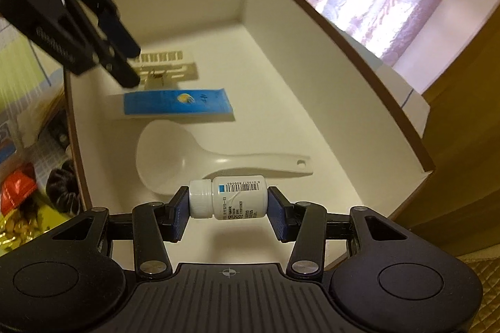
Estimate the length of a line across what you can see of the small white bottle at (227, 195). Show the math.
Physical size ≈ 2.2 cm
Endpoints: (227, 177), (229, 219)
Size in the image = sqrt((229 - 227)^2 + (219 - 177)^2) = 42 px
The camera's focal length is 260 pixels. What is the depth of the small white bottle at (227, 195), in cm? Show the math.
Depth = focal length * physical size / size in the image = 260 * 2.2 / 42 = 13.6 cm
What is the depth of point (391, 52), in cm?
110.3
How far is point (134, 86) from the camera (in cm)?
20.4
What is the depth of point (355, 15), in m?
1.153
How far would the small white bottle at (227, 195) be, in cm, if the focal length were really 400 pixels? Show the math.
Depth = focal length * physical size / size in the image = 400 * 2.2 / 42 = 21.0 cm
